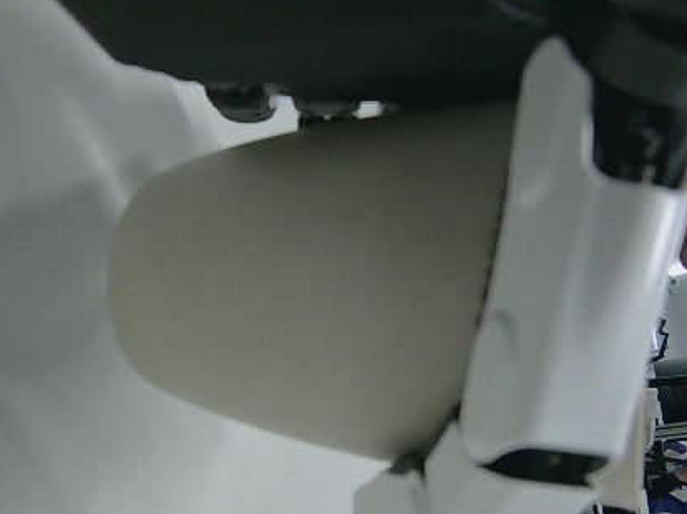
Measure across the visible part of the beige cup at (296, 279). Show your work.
Real span ≈ 5.2 cm
Opposite edges: (267, 428), (327, 126)
Apparent span = sqrt((327 - 267)^2 + (428 - 126)^2) = 308 px
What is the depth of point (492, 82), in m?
0.100
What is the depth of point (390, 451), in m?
0.117
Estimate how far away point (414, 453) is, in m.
0.114
